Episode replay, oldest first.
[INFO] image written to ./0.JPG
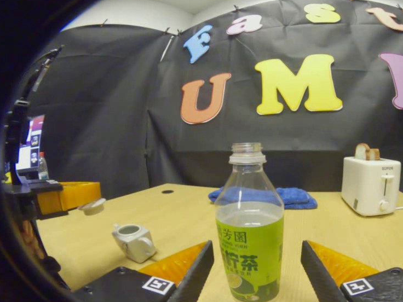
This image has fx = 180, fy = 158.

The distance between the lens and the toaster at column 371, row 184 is 268 mm.
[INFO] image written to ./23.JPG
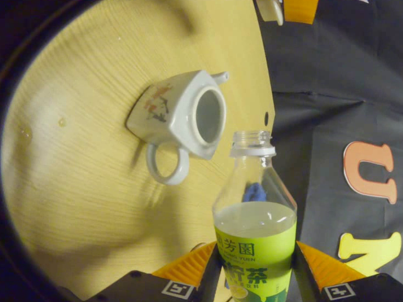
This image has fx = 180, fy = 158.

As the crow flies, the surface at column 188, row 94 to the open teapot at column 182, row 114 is 19 mm.
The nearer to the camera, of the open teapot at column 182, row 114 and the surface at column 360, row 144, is the open teapot at column 182, row 114.
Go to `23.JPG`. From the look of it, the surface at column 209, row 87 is 140 mm from the camera.
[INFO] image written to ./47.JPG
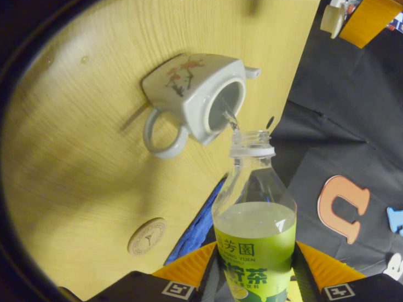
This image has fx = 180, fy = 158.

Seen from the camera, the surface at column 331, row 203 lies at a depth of 583 mm.
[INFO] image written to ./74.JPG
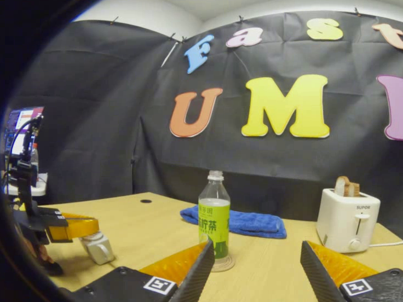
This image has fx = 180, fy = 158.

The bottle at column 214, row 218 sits 298 mm from the camera.
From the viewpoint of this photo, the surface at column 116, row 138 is 1194 mm away.
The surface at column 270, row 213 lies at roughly 622 mm from the camera.
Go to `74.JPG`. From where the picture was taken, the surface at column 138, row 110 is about 1315 mm away.
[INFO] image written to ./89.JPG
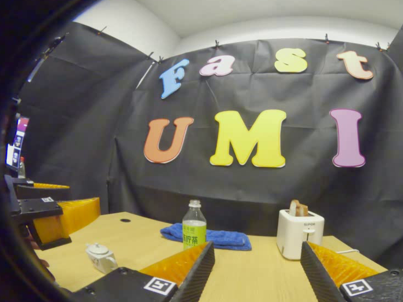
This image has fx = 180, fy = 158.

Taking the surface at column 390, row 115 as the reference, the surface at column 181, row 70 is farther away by 829 mm.
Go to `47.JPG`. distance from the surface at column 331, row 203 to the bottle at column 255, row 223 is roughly 756 mm
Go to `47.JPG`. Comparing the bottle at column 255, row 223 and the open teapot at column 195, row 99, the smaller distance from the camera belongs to the bottle.
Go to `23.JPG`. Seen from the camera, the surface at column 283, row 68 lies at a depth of 825 mm.
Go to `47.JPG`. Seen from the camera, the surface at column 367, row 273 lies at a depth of 342 mm.
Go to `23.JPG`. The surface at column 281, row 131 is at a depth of 807 mm.
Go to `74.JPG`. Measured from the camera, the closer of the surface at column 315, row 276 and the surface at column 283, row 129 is the surface at column 315, row 276.
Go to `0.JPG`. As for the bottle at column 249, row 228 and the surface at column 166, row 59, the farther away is the surface at column 166, row 59.
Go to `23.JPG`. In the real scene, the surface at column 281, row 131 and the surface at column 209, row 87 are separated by 775 mm, point to point.
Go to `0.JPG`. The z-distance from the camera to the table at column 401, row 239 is 121 mm.
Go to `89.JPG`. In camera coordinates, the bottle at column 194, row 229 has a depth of 394 mm.
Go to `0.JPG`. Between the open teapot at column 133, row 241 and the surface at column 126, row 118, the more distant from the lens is the surface at column 126, row 118.
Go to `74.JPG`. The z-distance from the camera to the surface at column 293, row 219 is 560 mm.
